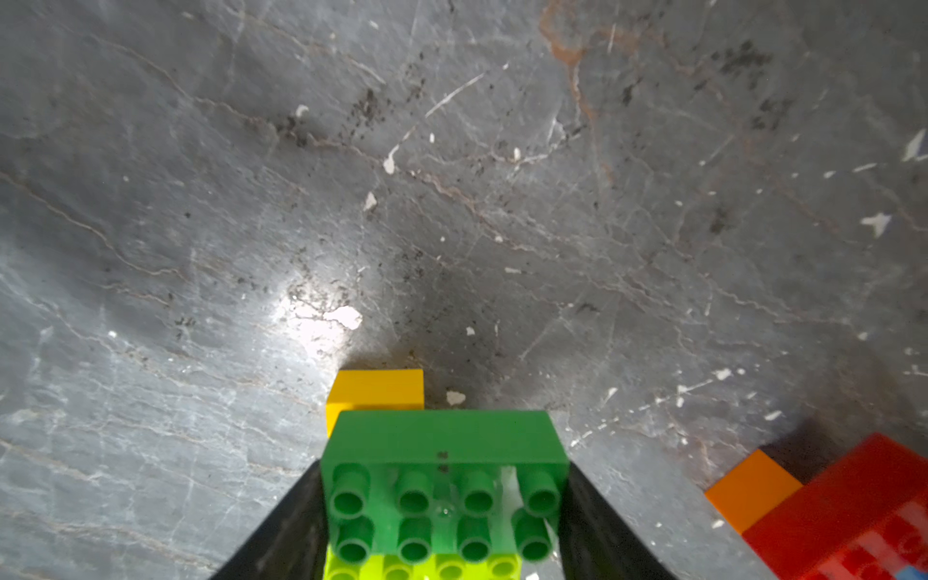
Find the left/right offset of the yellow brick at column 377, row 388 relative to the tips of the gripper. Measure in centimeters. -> 2.6 cm to the left
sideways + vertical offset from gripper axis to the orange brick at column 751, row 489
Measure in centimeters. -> 13.5 cm to the right, then 5.1 cm down
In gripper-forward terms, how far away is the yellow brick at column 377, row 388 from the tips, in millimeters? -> 26 mm
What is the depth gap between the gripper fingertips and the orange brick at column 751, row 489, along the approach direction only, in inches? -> 1.2 in
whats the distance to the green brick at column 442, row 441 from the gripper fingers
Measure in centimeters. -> 1.0 cm
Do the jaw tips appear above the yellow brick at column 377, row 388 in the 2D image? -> no
